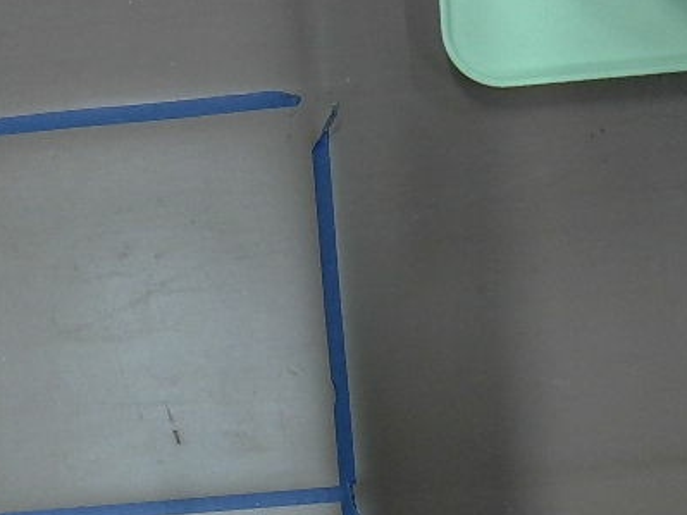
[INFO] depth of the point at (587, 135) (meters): 0.468
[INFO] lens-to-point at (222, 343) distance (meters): 0.478
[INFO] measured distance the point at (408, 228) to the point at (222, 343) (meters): 0.130
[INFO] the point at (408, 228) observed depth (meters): 0.472
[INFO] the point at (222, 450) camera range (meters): 0.487
